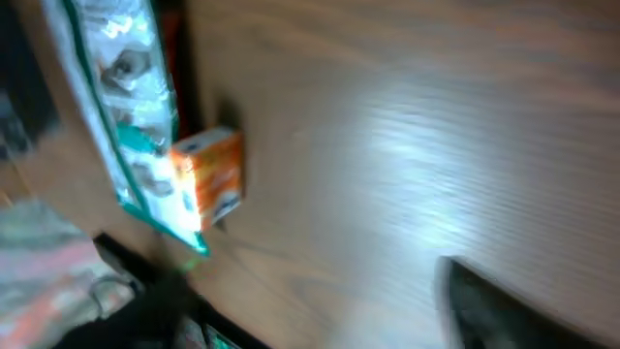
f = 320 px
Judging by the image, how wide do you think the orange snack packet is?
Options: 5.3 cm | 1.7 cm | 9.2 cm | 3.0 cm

5.3 cm

